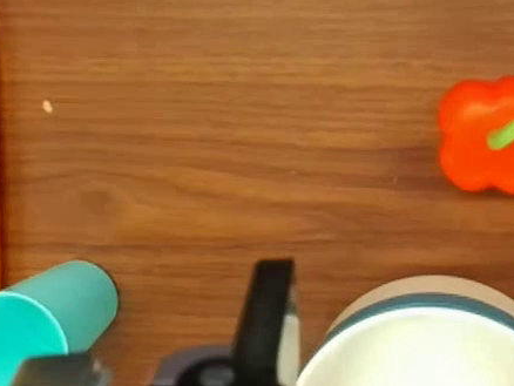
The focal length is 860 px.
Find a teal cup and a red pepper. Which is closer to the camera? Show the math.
Teal cup: at (58, 307), depth ~ 36.4 cm
Red pepper: at (496, 116), depth ~ 32.9 cm
Compare the depths: 32.9 < 36.4
Closer to the camera: red pepper
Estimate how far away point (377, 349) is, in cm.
40.5
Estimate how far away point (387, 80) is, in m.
0.39
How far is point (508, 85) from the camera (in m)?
0.33
